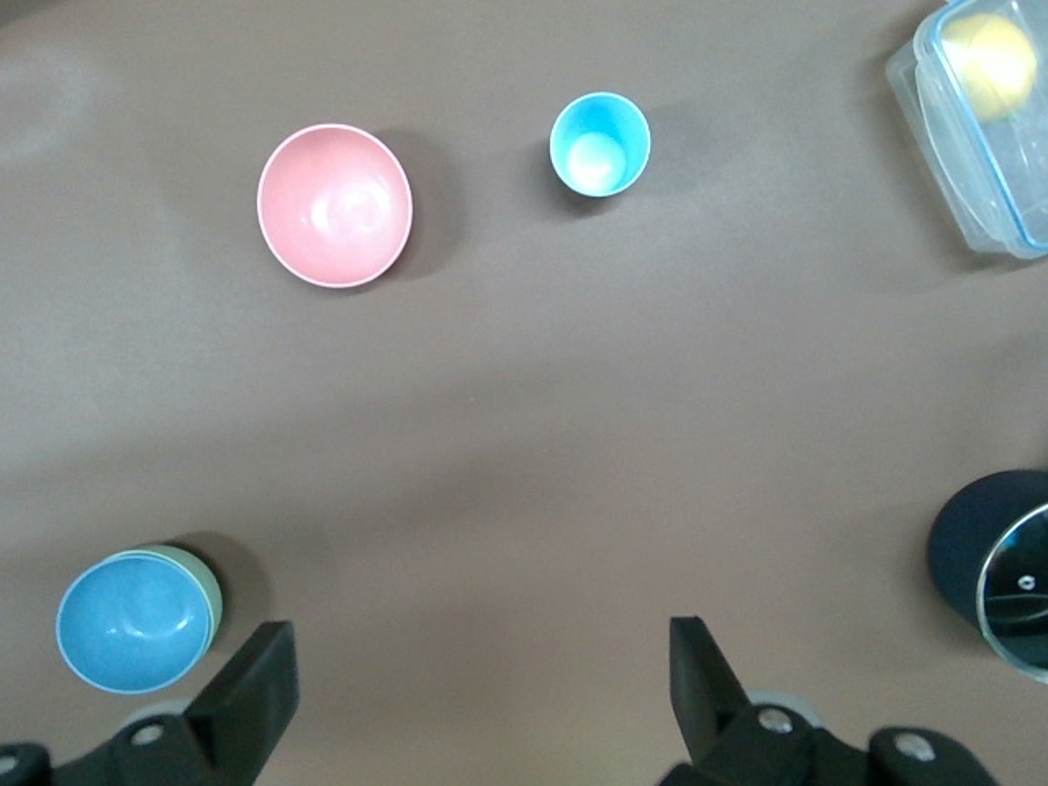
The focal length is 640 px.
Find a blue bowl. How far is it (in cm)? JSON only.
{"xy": [133, 623], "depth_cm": 63.4}
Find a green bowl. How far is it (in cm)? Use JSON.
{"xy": [205, 577], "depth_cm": 62.9}
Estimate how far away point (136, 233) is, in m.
0.604
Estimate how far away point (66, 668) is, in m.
0.695
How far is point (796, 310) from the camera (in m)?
0.572
